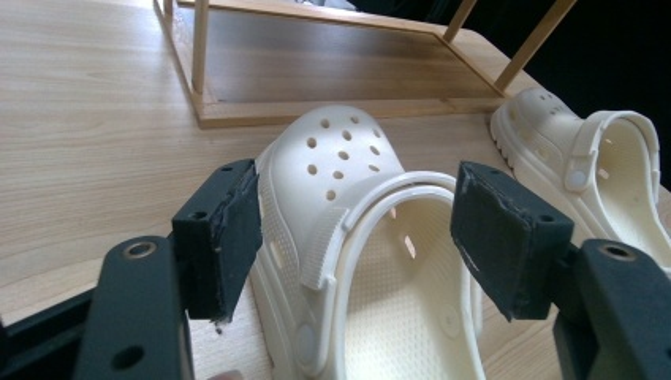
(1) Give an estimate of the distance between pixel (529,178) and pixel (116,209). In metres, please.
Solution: approximately 0.382 metres
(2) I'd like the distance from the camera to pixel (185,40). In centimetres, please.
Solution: approximately 34.1 centimetres
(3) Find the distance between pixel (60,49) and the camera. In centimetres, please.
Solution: approximately 28.4 centimetres
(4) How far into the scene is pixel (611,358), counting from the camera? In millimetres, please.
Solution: approximately 52 millimetres
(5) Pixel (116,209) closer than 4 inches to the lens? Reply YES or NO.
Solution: NO
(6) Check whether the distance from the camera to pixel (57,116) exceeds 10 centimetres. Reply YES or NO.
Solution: YES
